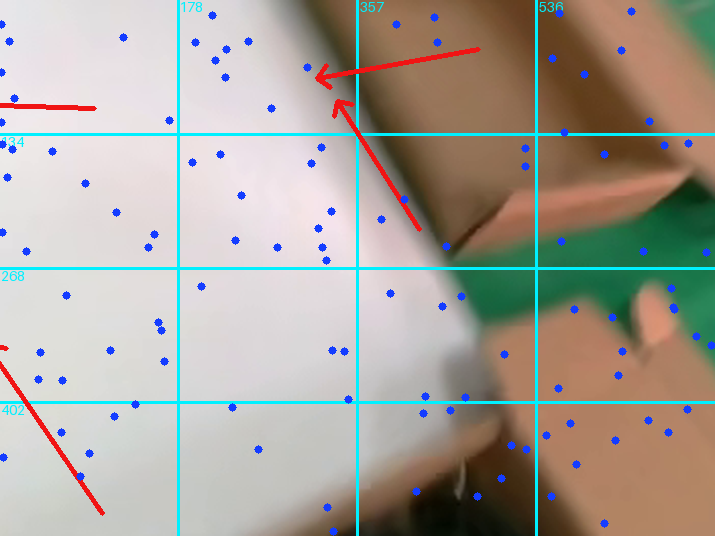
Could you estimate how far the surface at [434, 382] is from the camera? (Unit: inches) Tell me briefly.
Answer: I'd estimate 15.2 in.
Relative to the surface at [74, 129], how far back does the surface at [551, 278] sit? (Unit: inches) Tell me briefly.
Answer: The surface at [551, 278] sits 3.3 in further back.
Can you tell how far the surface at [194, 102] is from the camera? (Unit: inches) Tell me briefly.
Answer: Roughly 16.9 in.
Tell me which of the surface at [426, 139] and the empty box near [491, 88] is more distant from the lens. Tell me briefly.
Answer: I'd go with the empty box near [491, 88].
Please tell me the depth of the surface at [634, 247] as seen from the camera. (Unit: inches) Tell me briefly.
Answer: Approximately 20.6 in.
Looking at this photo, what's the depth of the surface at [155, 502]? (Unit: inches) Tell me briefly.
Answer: Looks like 12.2 in.
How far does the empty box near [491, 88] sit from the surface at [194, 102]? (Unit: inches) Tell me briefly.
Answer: Close to 8.8 in.
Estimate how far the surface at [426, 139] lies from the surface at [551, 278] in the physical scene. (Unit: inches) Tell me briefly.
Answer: Estimated: 4.6 in.
